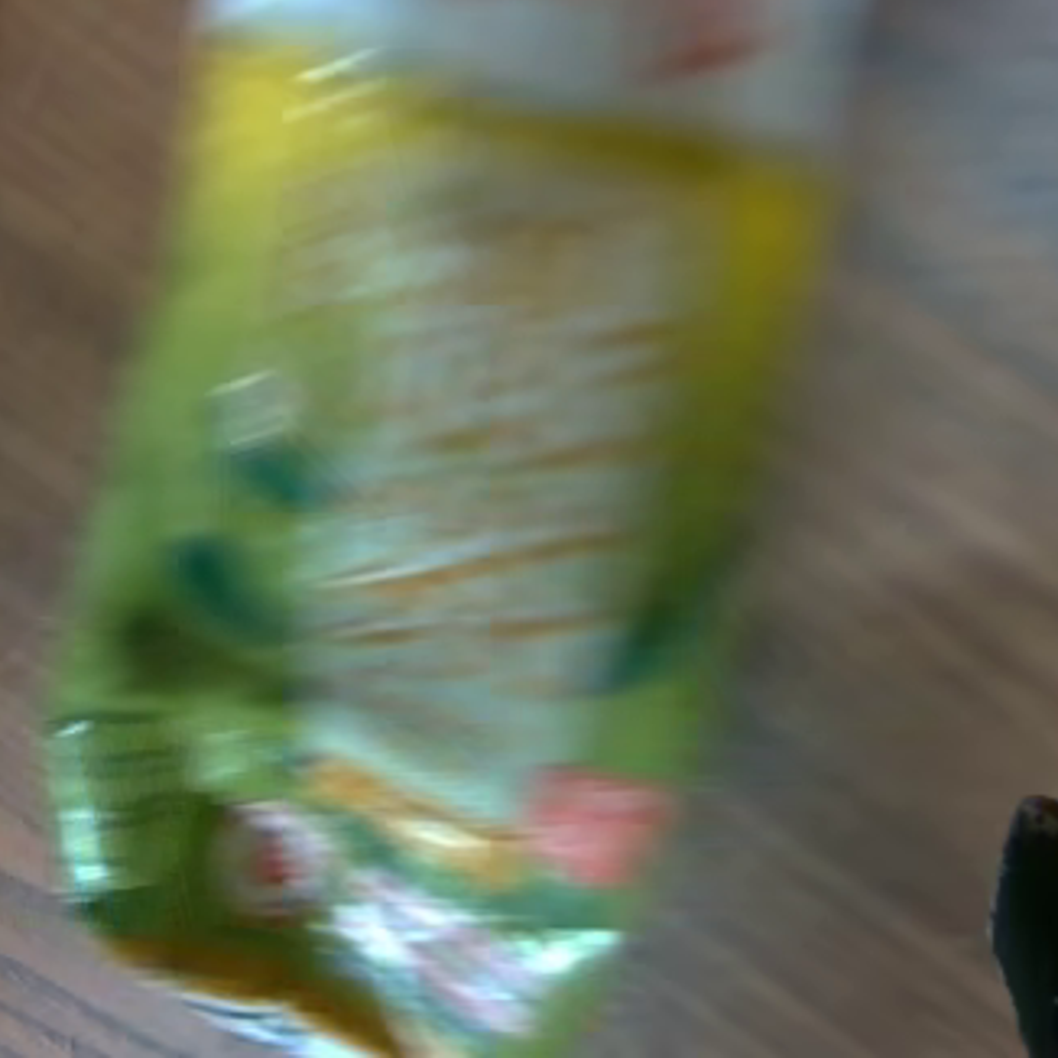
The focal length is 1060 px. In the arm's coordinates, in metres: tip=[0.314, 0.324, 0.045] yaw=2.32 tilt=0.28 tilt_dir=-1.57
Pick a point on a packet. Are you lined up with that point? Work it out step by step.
Packet: pixel (394, 663)
Where the gripper would land: (508, 775)
Error right in the picture ≈ -0.012 m
Error up in the picture ≈ 0.012 m
Picture right, in the arm's axes = (cos(yaw), sin(yaw)) = (cos(2.32), sin(2.32)) = (-0.681, 0.732)
Picture up, in the arm's axes = (-sin(yaw), cos(yaw)) = (-0.732, -0.681)
Move = error right · picture right + error up · picture up = -0.012 · (-0.681, 0.732) + 0.012 · (-0.732, -0.681) = (-0.001, -0.017) m
Goal = tip + move = (0.314, 0.324) + (-0.001, -0.017) = (0.313, 0.307) m
Length of the move = √((-0.001)² + (-0.017)²) = 0.017 m
Lined up (within 0.02 m)? 0.017 < 0.02, so yes
